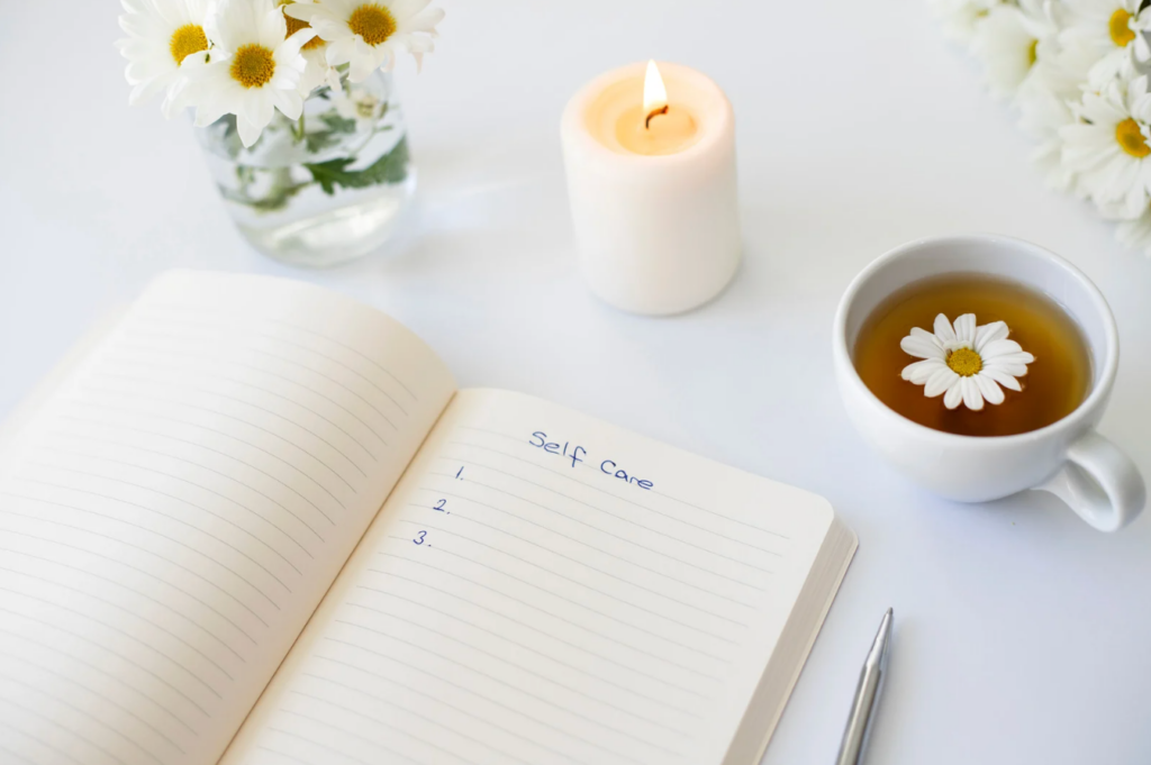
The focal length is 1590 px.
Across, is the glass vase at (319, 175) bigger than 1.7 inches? Yes.
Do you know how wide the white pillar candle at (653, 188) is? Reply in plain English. Approximately 2.3 inches.
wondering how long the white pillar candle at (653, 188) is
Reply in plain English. 3.5 inches.
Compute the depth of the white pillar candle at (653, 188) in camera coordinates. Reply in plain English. Roughly 21.6 inches.
